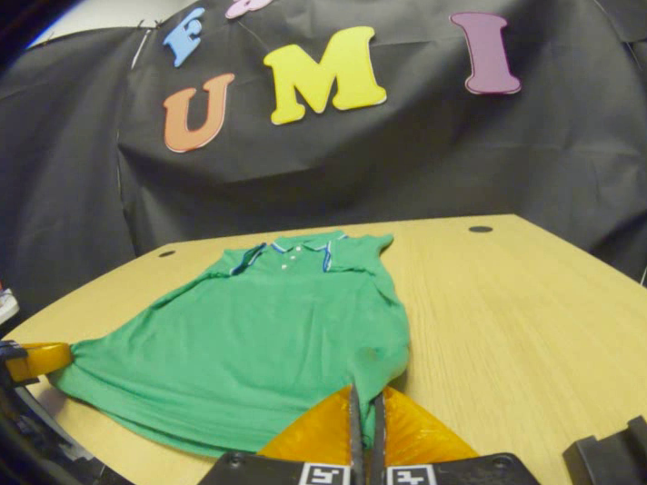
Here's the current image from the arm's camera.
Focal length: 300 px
the table located at <560, 324> camera depth:
203 millimeters
distance between the green polo shirt located at <260, 339> and the table located at <560, 324>:
320 millimeters
the surface at <393, 407> to the surface at <360, 229> dist:
634 millimeters
the surface at <466, 173> depth value:
674 millimeters
the green polo shirt located at <260, 339> vs the surface at <480, 346> farther:
the green polo shirt located at <260, 339>
the surface at <360, 229> camera depth:
727 millimeters
the surface at <393, 407> or the surface at <256, 457> farther away:
the surface at <393, 407>
the surface at <302, 202> rearward offset from the surface at <468, 75>:
301 millimeters
